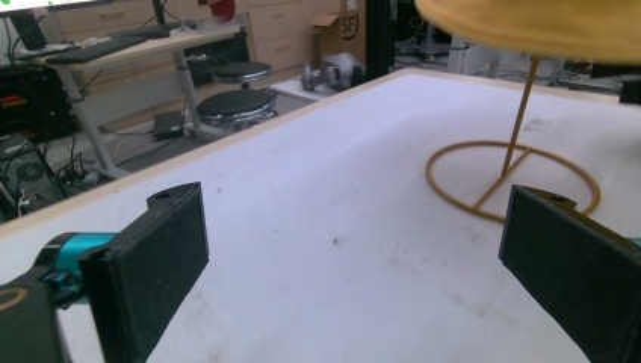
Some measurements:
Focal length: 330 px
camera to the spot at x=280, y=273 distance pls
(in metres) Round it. 0.26 metres
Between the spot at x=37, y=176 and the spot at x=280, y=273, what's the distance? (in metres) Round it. 1.49 metres
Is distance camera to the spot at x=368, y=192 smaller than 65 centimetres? yes
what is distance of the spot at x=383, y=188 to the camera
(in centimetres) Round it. 35 centimetres
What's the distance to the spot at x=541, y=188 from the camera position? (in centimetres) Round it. 33 centimetres
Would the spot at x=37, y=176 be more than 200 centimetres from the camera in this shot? no
